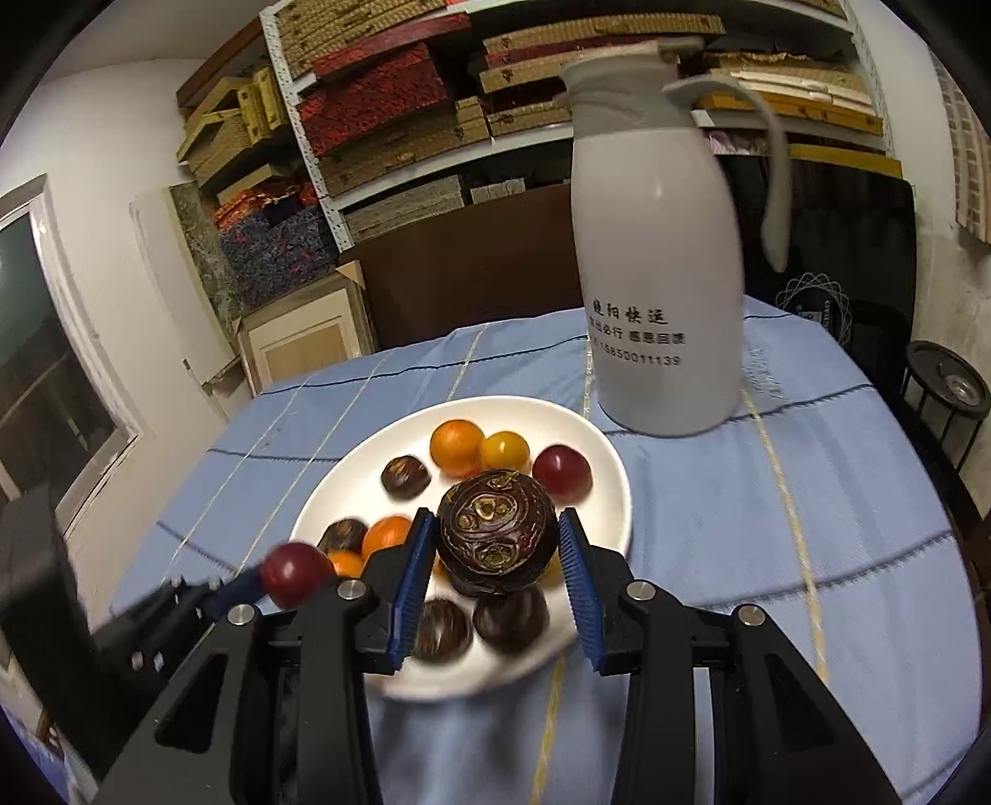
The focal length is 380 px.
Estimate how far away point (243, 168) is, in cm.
102.0
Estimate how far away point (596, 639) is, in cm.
6.6
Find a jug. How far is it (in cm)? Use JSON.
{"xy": [658, 249], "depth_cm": 21.2}
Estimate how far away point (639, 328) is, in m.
0.25
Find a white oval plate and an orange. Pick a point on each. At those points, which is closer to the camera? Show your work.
White oval plate: at (352, 490), depth ~ 32.0 cm
Orange: at (456, 443), depth ~ 29.1 cm
Comparison: 29.1 < 32.0
Closer to the camera: orange
